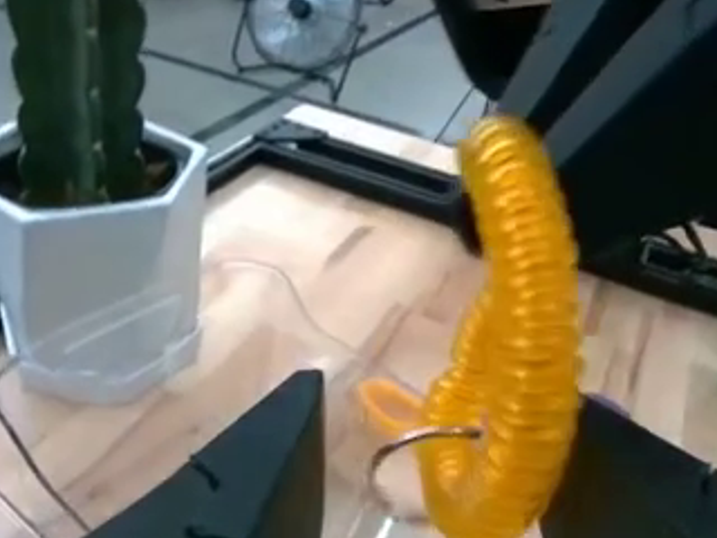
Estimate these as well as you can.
<question>What distance separates pixel (77,476) from pixel (276,59)? Answer in centimeters.</question>
<answer>326.9 centimetres</answer>
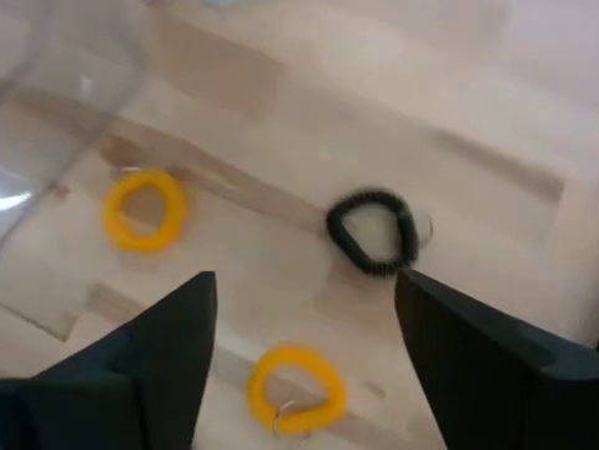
<question>What distance separates pixel (367,376) from pixel (260,55)? Answer in centimeters.</question>
<answer>20.8 centimetres</answer>
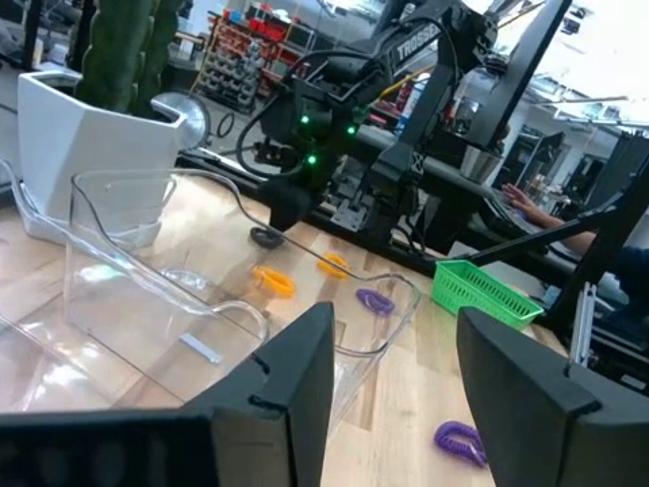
<question>What distance separates pixel (413,429) from pixel (290,173)? Answer in centimeters.</question>
<answer>32.5 centimetres</answer>
